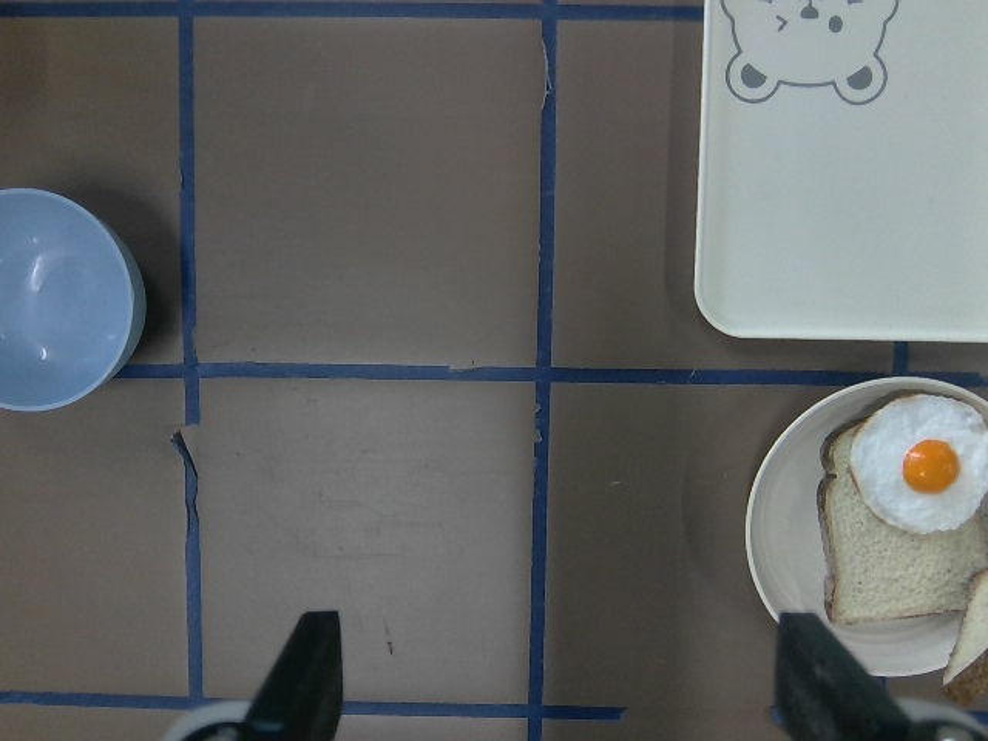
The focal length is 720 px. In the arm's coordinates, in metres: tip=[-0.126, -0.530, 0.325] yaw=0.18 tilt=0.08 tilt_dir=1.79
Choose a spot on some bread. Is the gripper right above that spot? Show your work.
Bread: at (889, 571)
Spot straight below the gripper: (522, 443)
Offset right in the picture: about 0.239 m
Offset up in the picture: about -0.088 m
Picture right, in the arm's axes = (cos(yaw), sin(yaw)) = (cos(0.18), sin(0.18)) = (0.984, 0.179)
Picture up, in the arm's axes = (-sin(yaw), cos(yaw)) = (-0.179, 0.984)
Move = offset right * picture right + offset up * picture up = 0.239 * (0.984, 0.179) + (-0.088) * (-0.179, 0.984) = (0.251, -0.044) m
Goal = tip + move = (-0.126, -0.530) + (0.251, -0.044) = (0.125, -0.574) m
Distance to move = sqrt(0.251^2 + (-0.044)^2) = 0.255 m
Lined up (within 0.02 m)? 0.255 >= 0.02, so no
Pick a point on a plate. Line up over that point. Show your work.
Plate: at (783, 541)
Spot straight below the gripper: (522, 443)
Offset right in the picture: about 0.174 m
Offset up in the picture: about -0.070 m
Picture right, in the arm's axes = (cos(yaw), sin(yaw)) = (cos(0.18), sin(0.18)) = (0.984, 0.179)
Picture up, in the arm's axes = (-sin(yaw), cos(yaw)) = (-0.179, 0.984)
Move = offset right * picture right + offset up * picture up = 0.174 * (0.984, 0.179) + (-0.070) * (-0.179, 0.984) = (0.184, -0.038) m
Goal = tip + move = (-0.126, -0.530) + (0.184, -0.038) = (0.058, -0.568) m
Distance to move = sqrt(0.184^2 + (-0.038)^2) = 0.188 m
Lined up before moving (within 0.02 m)? 0.188 >= 0.02, so no
